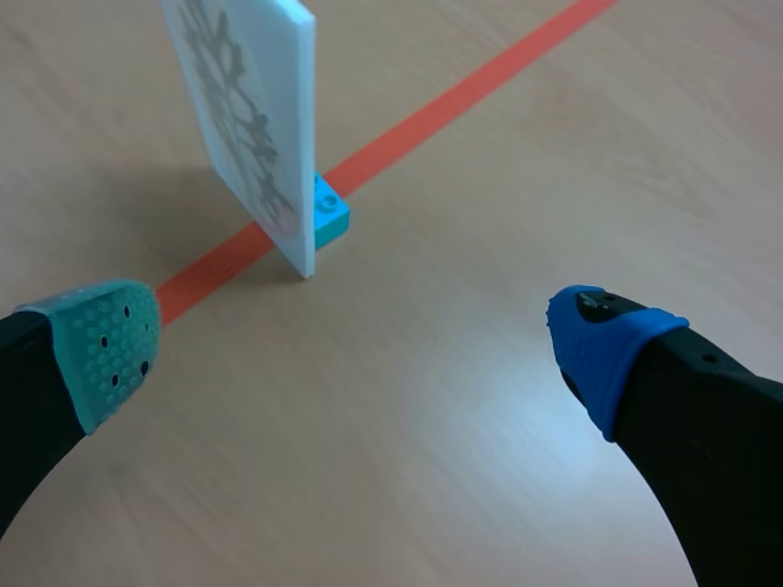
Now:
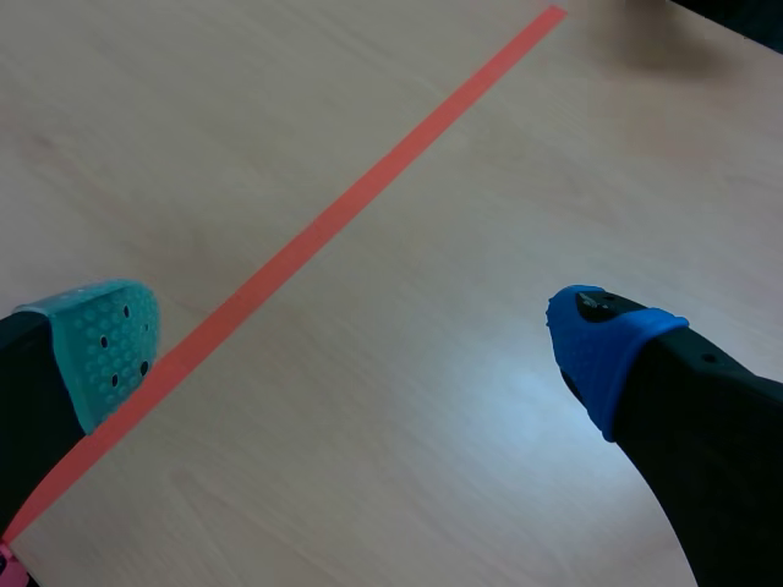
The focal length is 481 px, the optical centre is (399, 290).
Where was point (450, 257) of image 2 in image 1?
[498, 231]
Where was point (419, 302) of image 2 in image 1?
[453, 282]
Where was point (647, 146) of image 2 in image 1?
[749, 129]
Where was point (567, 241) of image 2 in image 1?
[644, 230]
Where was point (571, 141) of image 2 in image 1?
[657, 112]
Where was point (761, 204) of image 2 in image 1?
out of view
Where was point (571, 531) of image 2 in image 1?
out of view
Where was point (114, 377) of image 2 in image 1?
on the gripper
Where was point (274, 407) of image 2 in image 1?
[254, 393]
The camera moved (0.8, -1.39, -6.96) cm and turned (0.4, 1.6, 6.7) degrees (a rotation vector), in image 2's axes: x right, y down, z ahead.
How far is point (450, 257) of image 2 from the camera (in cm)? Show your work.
Same point in image 1: (498, 231)
Lens distortion: small
Without the rotation = (498, 231) rotated by (-0.4, -1.6, -6.7) degrees = (477, 224)
Shift in y = 224 − 257 = -33 px
Pixels from centre = 224 − 290 = -66 px
Depth = (focal length × move down − pixels from centre × move ahead) / shift = (481 × (-1.39) − (-66) × (-6.96)) / (-33) = (-668.59 − 459.36) / (-33) = -1127.95 / (-33) = 34.2 cm
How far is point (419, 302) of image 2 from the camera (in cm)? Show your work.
Same point in image 1: (453, 282)
Lens distortion: small
Without the rotation = (453, 282) rotated by (-0.4, -1.6, -6.7) degrees = (438, 280)
Shift in y = 280 − 302 = -22 px
Pixels from centre = 280 − 290 = -10 px
Depth = (focal length × move down − pixels from centre × move ahead) / shift = (481 × (-1.39) − (-10) × (-6.96)) / (-22) = (-668.59 − 69.6) / (-22) = -738.19 / (-22) = 33.6 cm
